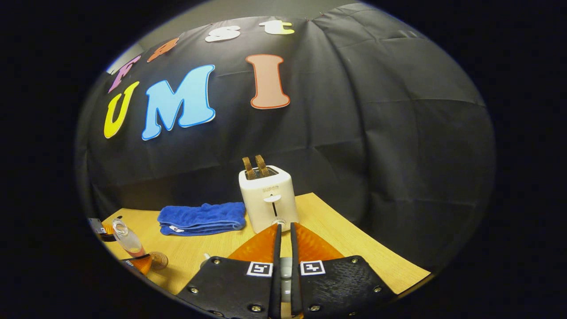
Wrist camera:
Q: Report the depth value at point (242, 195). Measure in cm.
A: Looks like 30.6 cm.
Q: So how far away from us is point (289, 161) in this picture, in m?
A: Around 0.562 m.
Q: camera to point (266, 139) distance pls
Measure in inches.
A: Depth: 20.5 in.
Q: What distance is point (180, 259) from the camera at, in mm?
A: 216 mm or so.
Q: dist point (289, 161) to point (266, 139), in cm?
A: approx 13.0 cm
